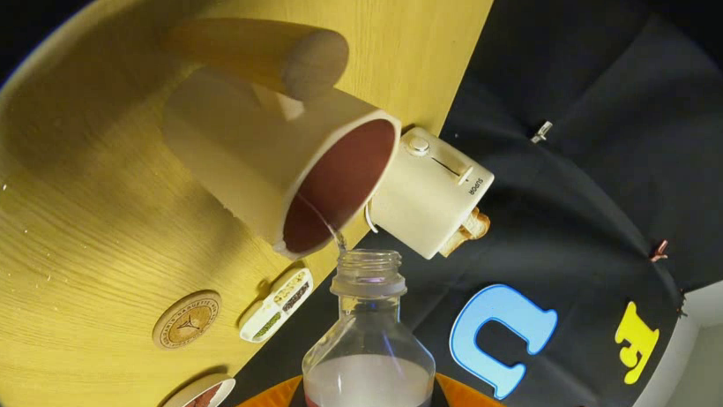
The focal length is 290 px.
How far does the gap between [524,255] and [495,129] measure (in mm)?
579

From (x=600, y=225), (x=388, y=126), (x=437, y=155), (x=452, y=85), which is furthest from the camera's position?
(x=600, y=225)

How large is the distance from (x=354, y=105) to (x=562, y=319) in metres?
0.92

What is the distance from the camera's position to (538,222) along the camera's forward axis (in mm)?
813

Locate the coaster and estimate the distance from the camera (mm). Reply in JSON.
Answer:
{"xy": [187, 320], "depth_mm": 212}

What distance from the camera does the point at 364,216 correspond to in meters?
0.59

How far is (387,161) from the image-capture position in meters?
0.15

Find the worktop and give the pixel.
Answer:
(66,219)

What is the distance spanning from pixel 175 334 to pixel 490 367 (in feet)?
2.40

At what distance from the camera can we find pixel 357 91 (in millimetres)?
282

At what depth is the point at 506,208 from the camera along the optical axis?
2.723 feet

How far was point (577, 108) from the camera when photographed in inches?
30.53

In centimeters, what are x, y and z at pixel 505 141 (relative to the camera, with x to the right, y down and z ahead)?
(53.1, -29.1, 98.0)

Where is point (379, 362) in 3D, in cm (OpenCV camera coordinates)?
(0.6, 6.7, 9.1)

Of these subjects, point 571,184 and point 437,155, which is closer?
point 437,155

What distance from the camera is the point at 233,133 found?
0.312 feet

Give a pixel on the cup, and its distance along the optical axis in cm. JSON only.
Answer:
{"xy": [282, 163], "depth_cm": 8.7}

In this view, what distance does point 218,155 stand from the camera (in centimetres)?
9.8

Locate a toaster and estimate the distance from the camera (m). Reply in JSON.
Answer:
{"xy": [432, 192], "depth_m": 0.401}

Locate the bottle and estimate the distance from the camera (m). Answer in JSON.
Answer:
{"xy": [368, 387], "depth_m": 0.086}

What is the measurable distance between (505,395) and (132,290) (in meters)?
0.85

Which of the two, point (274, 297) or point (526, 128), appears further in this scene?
point (526, 128)
